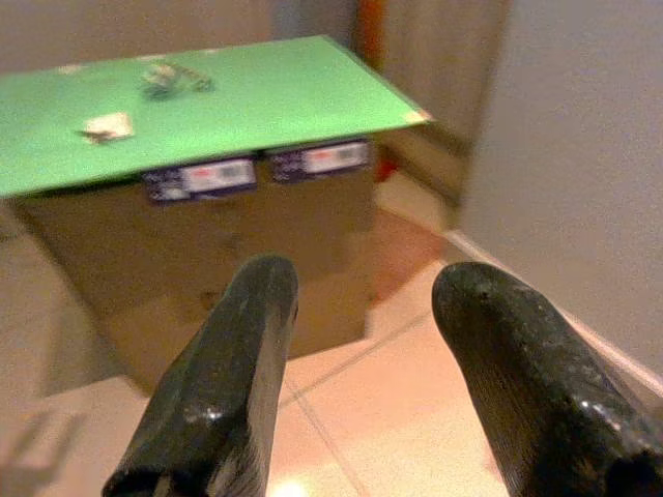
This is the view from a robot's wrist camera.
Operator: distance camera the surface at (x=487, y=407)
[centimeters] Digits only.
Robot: 8.2
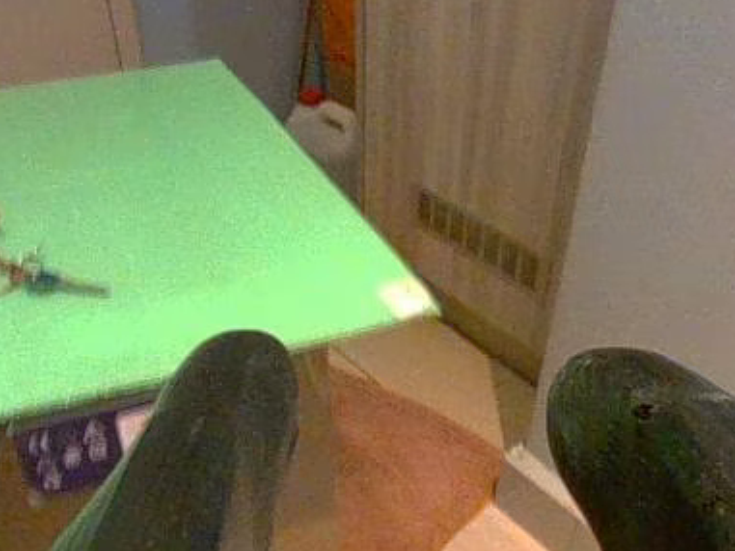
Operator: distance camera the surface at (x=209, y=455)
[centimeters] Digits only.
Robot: 6.9
